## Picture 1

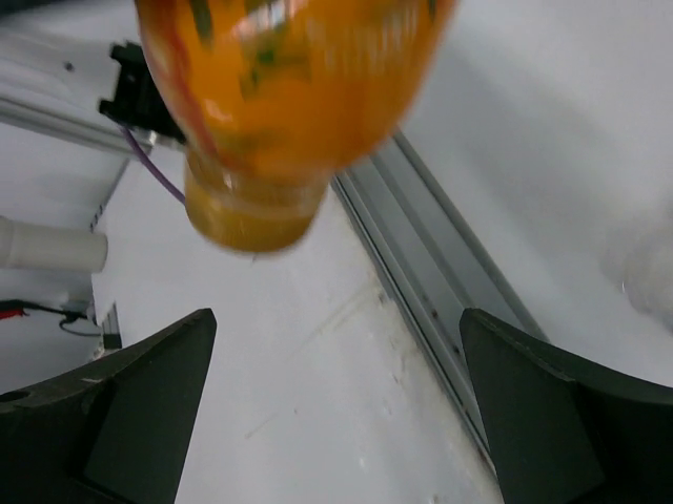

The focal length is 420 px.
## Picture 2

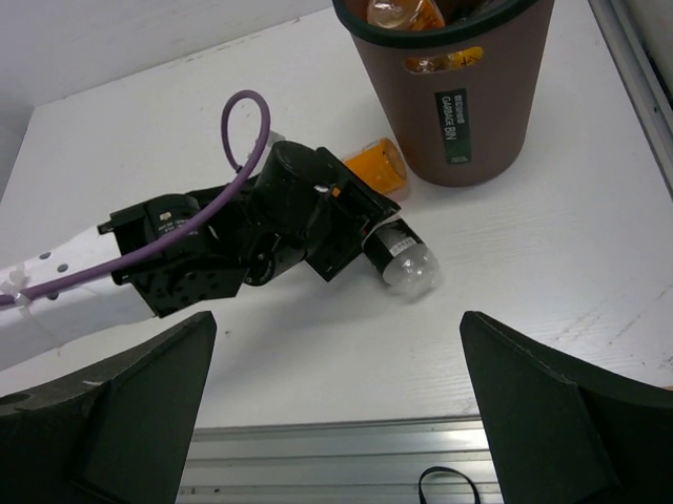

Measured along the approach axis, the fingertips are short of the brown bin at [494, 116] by 285mm.
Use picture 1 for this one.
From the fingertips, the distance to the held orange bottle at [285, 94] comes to 92mm.
